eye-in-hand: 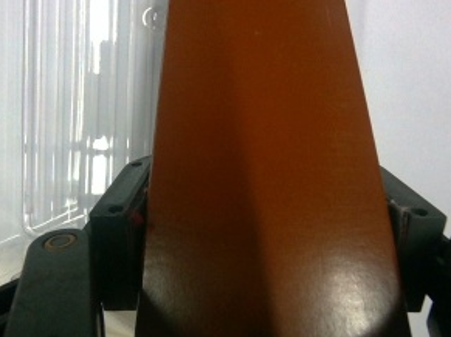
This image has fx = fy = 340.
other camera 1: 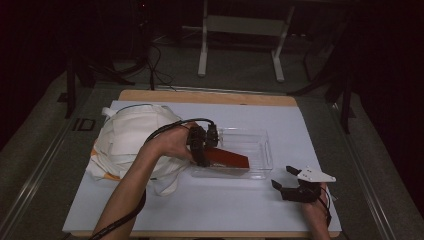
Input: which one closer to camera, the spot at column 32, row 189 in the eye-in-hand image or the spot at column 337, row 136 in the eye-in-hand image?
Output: spot at column 337, row 136 in the eye-in-hand image
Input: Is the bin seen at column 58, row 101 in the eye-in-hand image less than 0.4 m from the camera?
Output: Yes.
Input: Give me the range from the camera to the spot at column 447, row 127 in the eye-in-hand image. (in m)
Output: 0.193
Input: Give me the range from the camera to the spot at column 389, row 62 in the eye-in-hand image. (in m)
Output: 0.191
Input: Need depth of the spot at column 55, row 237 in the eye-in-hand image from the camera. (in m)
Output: 0.072
